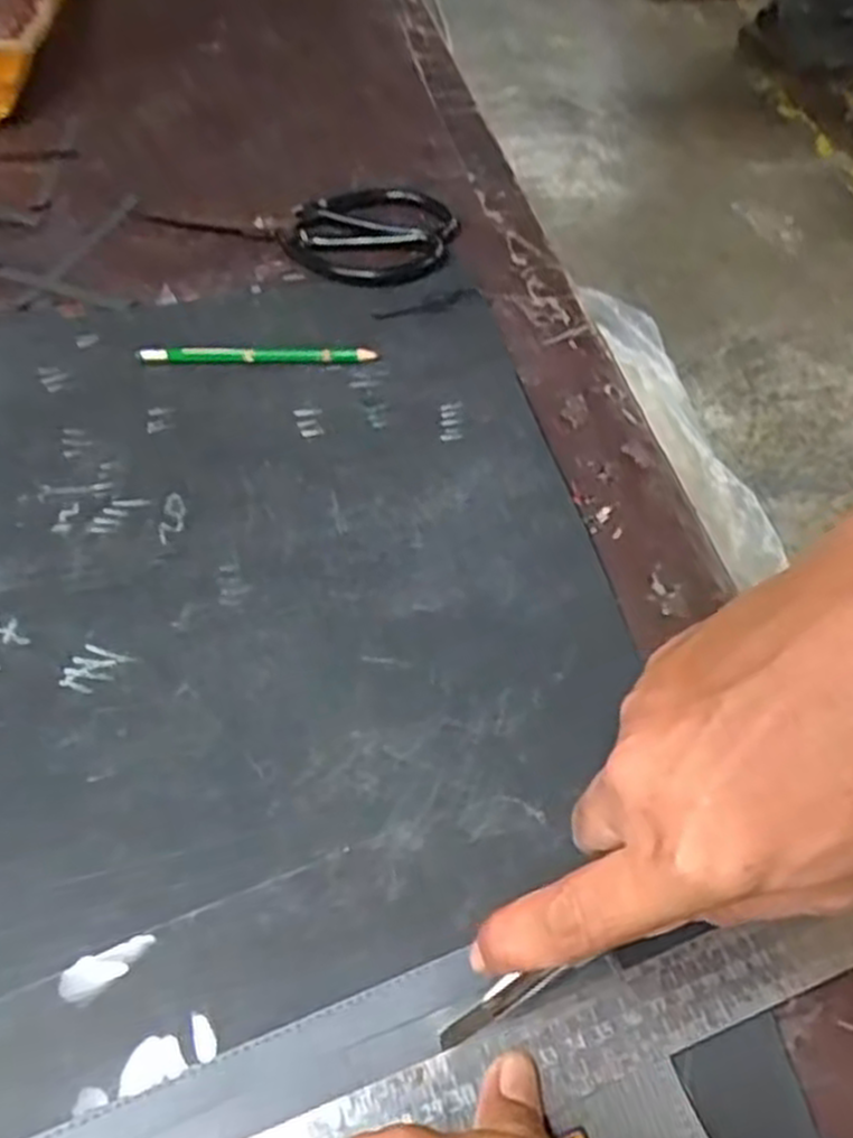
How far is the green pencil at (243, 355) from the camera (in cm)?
51.6
